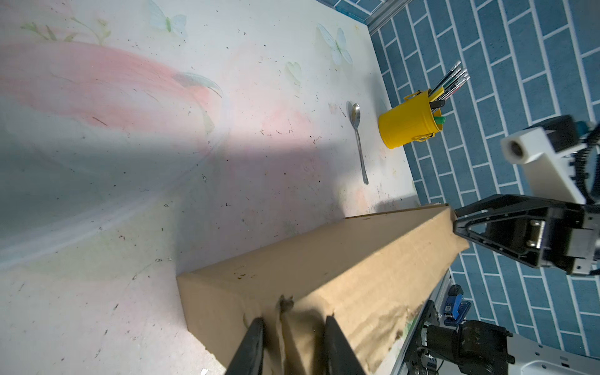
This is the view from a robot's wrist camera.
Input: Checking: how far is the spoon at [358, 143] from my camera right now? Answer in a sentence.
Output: Along the camera's viewing axis, the spoon at [358, 143] is 46.8 cm out.
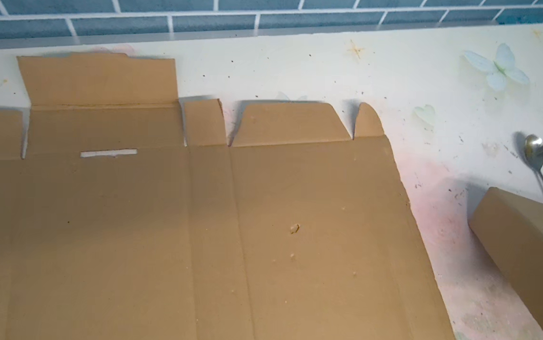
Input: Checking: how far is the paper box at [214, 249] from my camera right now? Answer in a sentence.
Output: Along the camera's viewing axis, the paper box at [214, 249] is 32.5 cm out.
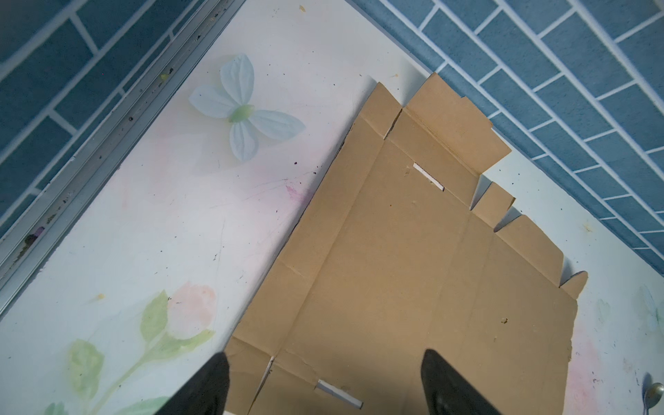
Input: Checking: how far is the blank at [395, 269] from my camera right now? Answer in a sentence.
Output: Along the camera's viewing axis, the blank at [395, 269] is 28.3 cm out.
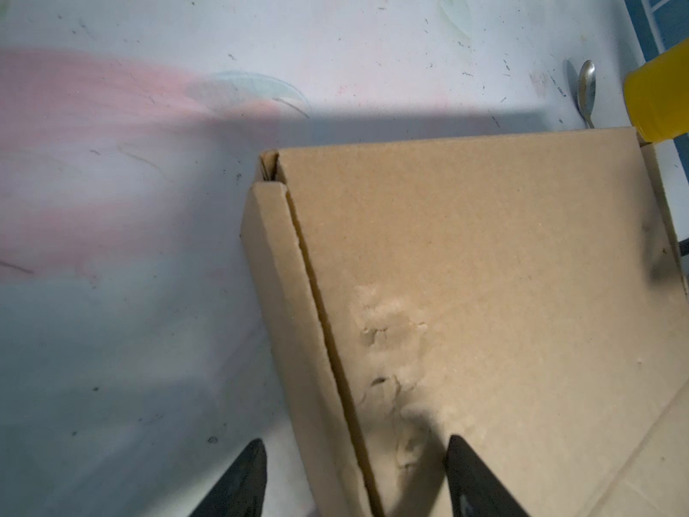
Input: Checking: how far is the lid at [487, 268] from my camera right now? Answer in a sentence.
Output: Along the camera's viewing axis, the lid at [487, 268] is 11.8 cm out.
